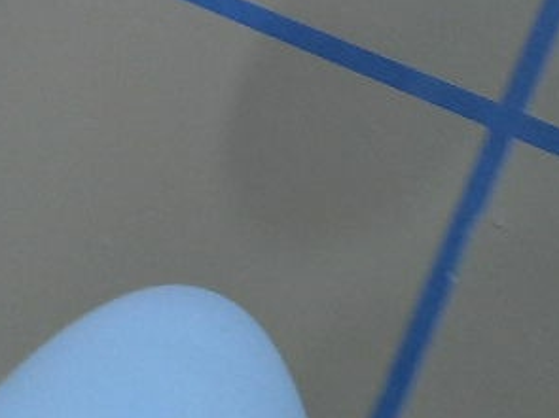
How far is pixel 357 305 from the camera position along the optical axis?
0.350 meters

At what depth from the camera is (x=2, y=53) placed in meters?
0.391

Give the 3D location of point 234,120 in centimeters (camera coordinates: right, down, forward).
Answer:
(-1.9, -3.7, 36.3)

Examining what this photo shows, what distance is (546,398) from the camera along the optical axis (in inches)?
13.10

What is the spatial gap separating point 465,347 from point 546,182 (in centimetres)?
6.9

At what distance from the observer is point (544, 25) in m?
0.333

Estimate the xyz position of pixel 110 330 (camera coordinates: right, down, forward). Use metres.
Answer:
(-0.031, 0.022, 0.161)

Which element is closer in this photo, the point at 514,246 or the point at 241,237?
the point at 514,246

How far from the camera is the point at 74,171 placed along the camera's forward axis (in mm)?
381

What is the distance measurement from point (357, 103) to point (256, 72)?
0.044 metres

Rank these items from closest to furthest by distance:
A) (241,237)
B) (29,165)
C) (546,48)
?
(546,48) < (241,237) < (29,165)

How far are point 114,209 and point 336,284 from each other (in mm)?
101

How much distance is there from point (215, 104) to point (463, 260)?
4.67 inches

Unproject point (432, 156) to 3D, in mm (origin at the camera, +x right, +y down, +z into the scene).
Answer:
(60, -21, 343)

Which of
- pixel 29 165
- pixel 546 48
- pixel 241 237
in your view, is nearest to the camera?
pixel 546 48

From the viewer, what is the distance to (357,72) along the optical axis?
0.350 m

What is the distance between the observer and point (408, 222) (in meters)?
0.345

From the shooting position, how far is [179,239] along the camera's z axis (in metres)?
0.368

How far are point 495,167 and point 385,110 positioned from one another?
0.156 ft

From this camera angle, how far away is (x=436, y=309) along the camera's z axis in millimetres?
342

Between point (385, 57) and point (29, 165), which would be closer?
point (385, 57)

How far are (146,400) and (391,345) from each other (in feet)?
0.727
